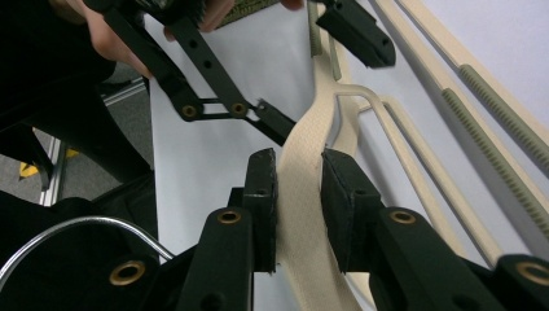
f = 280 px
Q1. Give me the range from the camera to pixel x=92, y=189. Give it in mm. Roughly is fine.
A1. From the lens, pixel x=92, y=189 is about 1136 mm away.

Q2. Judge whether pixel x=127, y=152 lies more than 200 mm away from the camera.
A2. Yes.

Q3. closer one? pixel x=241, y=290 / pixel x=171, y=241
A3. Of the two, pixel x=241, y=290 and pixel x=171, y=241, the one nearest the camera is pixel x=241, y=290.

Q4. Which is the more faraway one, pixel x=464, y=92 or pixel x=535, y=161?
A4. Between pixel x=464, y=92 and pixel x=535, y=161, the object deeper in the scene is pixel x=464, y=92.

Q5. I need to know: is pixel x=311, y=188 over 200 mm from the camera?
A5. No.

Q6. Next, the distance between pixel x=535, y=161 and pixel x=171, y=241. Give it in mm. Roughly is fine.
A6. The direct distance between pixel x=535, y=161 and pixel x=171, y=241 works out to 207 mm.

